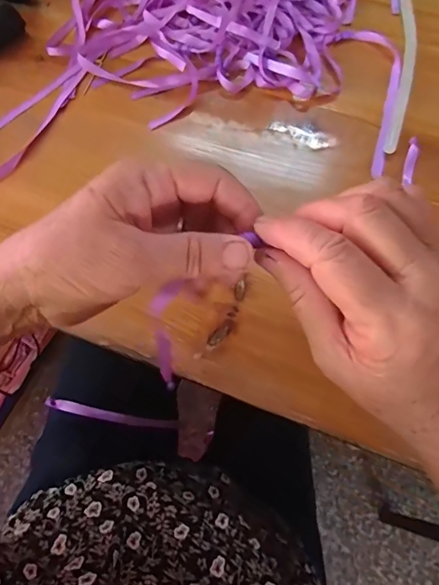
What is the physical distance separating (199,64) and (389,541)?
3.325 feet

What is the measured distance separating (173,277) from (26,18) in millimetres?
509

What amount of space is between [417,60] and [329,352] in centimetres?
43.2

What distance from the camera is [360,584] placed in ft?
3.108

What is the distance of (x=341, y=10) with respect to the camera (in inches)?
19.99

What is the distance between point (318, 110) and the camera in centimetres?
46.0

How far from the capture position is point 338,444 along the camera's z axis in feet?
3.439

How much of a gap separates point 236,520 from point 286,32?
1.626 feet

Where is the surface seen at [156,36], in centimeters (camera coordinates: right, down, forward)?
(-7.2, -29.1, 49.2)

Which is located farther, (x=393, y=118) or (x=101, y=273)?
(x=393, y=118)

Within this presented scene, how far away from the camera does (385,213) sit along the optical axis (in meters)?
0.184

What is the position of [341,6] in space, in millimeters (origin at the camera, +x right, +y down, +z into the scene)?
(142, -333, 512)

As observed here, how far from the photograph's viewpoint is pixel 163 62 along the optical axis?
484 mm

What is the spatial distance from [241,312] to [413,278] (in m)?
0.205

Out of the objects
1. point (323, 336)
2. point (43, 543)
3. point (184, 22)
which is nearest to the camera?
point (323, 336)

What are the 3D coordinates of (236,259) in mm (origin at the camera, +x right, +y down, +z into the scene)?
(8, -15, 204)

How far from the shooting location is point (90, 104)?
0.469m

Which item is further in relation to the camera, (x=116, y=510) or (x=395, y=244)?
(x=116, y=510)

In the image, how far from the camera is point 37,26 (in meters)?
0.524

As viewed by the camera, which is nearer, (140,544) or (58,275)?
(58,275)

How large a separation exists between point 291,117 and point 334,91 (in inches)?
2.19

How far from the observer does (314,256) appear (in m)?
0.181

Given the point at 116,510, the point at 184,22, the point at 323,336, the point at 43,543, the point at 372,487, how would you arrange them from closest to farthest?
the point at 323,336
the point at 43,543
the point at 116,510
the point at 184,22
the point at 372,487
